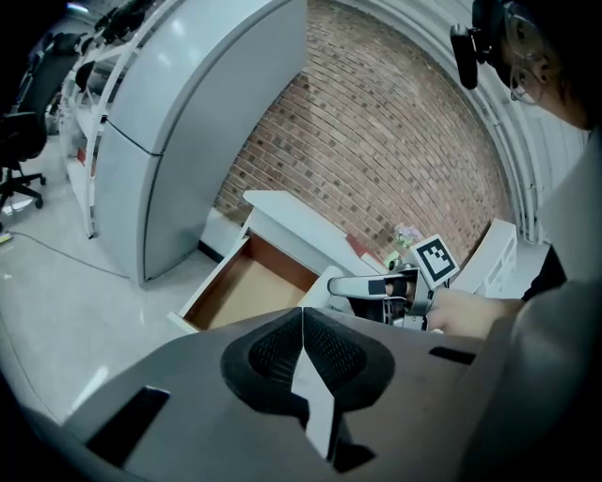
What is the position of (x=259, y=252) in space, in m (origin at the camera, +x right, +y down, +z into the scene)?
(-0.147, 0.044, 0.481)

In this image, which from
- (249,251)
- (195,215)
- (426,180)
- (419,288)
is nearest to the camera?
(419,288)

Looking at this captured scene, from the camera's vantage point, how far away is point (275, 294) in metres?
0.488

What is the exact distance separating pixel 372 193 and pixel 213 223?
1203mm

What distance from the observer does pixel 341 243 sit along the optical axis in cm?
60.1

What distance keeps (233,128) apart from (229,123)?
0.186 feet

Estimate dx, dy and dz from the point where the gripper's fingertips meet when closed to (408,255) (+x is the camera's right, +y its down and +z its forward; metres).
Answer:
(0.146, -0.031, 0.068)

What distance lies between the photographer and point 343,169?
0.882 metres

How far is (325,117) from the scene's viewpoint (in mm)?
765

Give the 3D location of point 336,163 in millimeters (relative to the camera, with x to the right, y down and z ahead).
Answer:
(230, -511, 869)

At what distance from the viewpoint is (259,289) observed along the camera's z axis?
0.467m

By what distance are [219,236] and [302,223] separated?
2.949ft

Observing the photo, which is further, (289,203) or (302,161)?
(302,161)

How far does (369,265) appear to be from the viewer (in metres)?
0.548

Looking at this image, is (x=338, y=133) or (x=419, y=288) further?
(x=338, y=133)

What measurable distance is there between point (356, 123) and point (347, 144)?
16.7 cm

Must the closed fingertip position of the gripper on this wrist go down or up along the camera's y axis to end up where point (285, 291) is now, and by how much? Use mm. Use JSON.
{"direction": "down", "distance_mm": 138}

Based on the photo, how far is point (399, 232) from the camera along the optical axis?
33.93 inches

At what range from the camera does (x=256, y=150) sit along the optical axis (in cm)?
85.4

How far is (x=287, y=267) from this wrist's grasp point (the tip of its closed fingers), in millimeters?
386

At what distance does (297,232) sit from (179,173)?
58.9cm

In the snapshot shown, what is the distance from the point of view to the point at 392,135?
2.540ft

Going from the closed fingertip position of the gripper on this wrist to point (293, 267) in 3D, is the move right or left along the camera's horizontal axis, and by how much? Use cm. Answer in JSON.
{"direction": "left", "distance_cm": 3.4}

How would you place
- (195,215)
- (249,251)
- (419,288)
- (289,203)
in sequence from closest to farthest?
(419,288) → (249,251) → (289,203) → (195,215)

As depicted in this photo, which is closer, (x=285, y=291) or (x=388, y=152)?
(x=285, y=291)

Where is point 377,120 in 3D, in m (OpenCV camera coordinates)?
(0.526, -0.825, 0.748)

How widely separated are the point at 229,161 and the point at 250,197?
2.241ft
